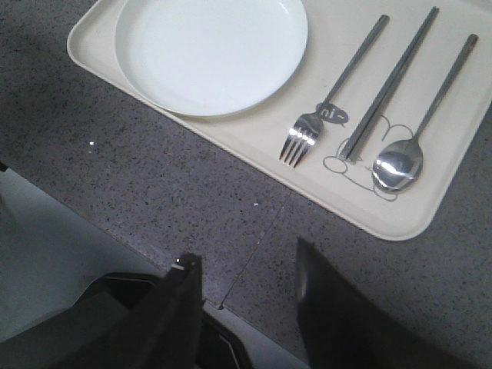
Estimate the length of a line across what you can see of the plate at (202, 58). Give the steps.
Physical size: about 17.5 cm
Edge pixels: (116, 58), (301, 58)
Apparent size = 301 - 116 = 185 px
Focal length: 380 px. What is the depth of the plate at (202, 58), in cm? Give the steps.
Distance from the camera = focal length * physical size / apparent size = 380 * 17.5 / 185 = 35.9 cm
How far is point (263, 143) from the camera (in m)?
0.34
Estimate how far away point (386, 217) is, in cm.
31.3
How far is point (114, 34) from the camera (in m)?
0.36
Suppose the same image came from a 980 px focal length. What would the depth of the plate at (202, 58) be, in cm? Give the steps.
Distance from the camera = focal length * physical size / apparent size = 980 * 17.5 / 185 = 92.7 cm
